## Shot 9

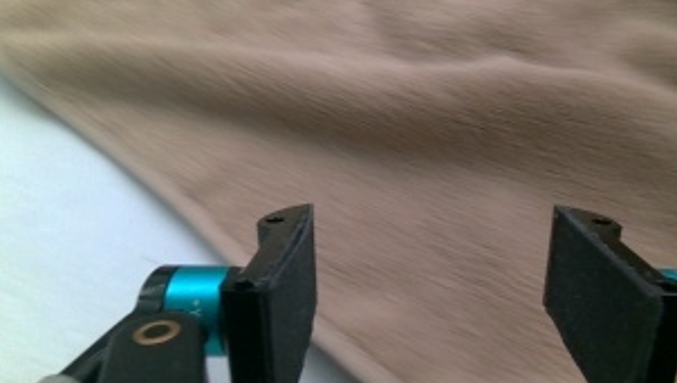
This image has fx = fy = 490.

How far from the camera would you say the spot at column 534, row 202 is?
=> ~18.4 cm
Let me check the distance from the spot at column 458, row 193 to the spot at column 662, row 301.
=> ~12.2 cm
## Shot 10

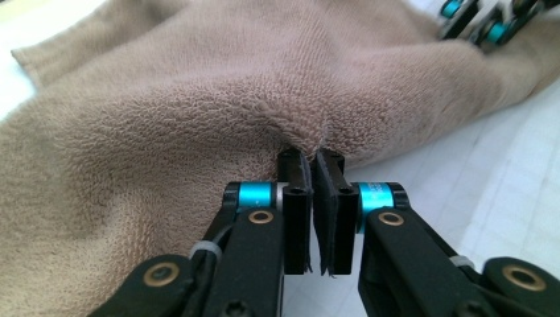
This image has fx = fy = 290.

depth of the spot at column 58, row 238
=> ~12.7 cm
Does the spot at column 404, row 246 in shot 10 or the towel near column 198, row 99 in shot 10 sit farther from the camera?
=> The towel near column 198, row 99 in shot 10
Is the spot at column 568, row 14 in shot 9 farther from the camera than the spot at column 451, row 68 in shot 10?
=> Yep
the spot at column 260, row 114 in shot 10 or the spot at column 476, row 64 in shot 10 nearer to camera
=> The spot at column 260, row 114 in shot 10
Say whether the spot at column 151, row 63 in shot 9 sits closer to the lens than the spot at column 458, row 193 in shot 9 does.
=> Nope
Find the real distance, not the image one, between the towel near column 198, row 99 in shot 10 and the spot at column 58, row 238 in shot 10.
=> ~9.2 cm
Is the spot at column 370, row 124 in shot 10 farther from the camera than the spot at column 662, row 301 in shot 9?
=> Yep
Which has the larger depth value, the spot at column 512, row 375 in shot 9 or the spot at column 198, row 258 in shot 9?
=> The spot at column 198, row 258 in shot 9
